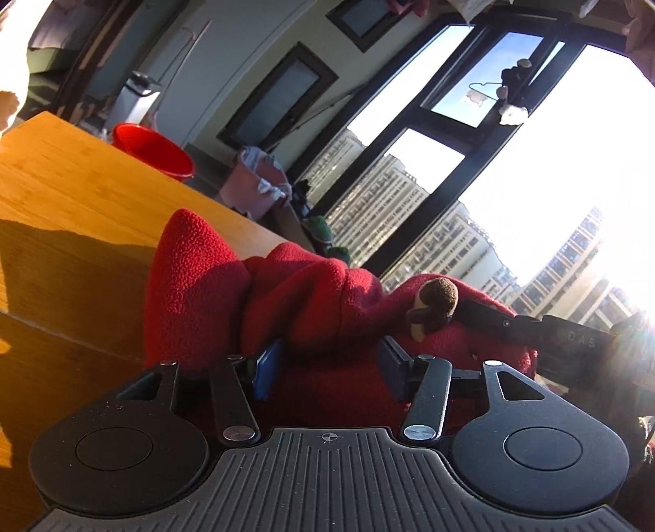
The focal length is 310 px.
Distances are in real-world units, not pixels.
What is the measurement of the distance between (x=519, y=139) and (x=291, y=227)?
4.561 feet

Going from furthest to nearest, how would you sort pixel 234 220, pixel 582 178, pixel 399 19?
1. pixel 399 19
2. pixel 582 178
3. pixel 234 220

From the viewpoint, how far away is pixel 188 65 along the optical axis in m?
1.675

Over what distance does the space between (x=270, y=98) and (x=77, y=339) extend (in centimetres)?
241.9

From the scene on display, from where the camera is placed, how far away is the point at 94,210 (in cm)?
19.9

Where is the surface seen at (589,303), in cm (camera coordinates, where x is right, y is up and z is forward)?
(91.3, -11.9, 77.6)

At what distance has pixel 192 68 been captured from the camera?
169.9 cm

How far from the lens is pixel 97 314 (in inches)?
5.61

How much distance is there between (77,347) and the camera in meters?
0.117

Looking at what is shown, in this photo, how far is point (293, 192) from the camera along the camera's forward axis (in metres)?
2.212

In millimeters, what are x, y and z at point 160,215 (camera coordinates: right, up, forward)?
(-168, 54, 271)

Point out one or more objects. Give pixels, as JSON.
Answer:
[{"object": "brown plush knob", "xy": [436, 296]}]

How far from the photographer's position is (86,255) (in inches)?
6.43

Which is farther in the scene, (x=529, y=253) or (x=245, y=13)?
(x=245, y=13)

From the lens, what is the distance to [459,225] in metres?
1.247

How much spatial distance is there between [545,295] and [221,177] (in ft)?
6.975

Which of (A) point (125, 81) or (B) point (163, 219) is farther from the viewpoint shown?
(A) point (125, 81)

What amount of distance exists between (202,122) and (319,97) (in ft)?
3.111
